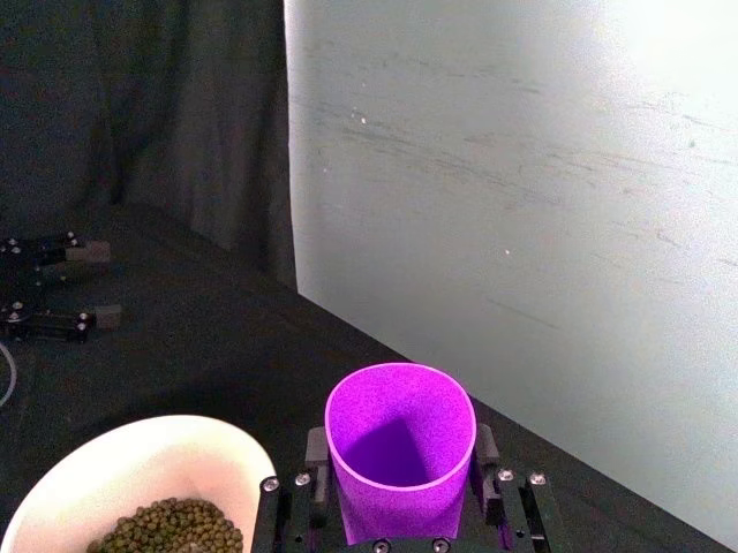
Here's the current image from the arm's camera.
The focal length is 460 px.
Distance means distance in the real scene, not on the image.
d(the spot at pixel (619, 149), the spot at pixel (185, 241)) ... 62.0 centimetres.
the spot at pixel (322, 328)/the spot at pixel (107, 257) closer to camera ... The spot at pixel (107, 257).
larger camera distance the spot at pixel (185, 241) or the spot at pixel (193, 356) ... The spot at pixel (185, 241).
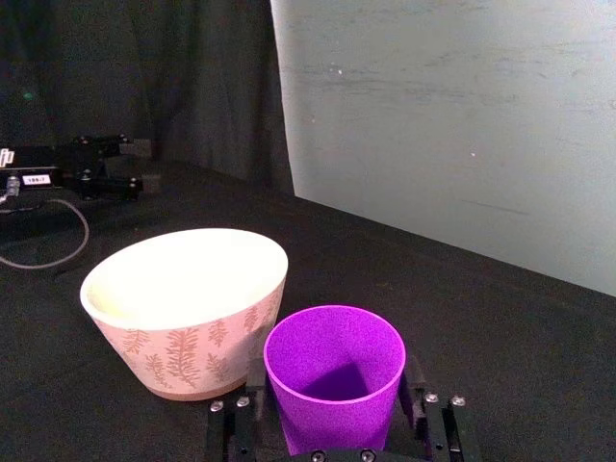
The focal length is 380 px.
d(the spot at pixel (31, 264), the spot at pixel (212, 348)) ... 33.4 centimetres.
the spot at pixel (31, 264)/the spot at pixel (212, 348) closer to camera ... The spot at pixel (212, 348).
larger camera distance the spot at pixel (425, 290) or the spot at pixel (236, 318) ... The spot at pixel (425, 290).
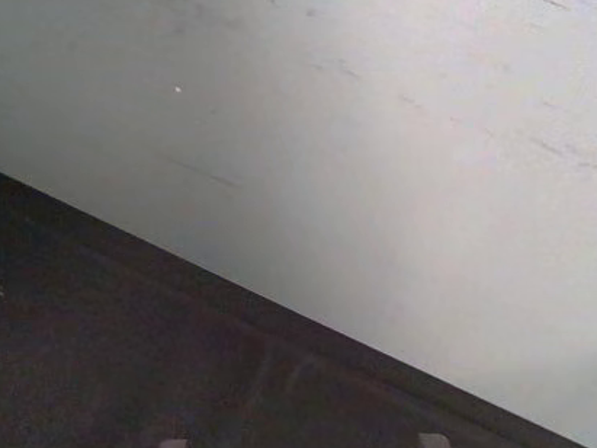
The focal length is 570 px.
d(the spot at pixel (105, 351), the spot at pixel (464, 245)) ... 46.1 centimetres.
the spot at pixel (403, 47)/the spot at pixel (21, 249) closer to camera ... The spot at pixel (21, 249).
larger camera distance the spot at pixel (546, 120) or the spot at pixel (73, 242) ... The spot at pixel (546, 120).
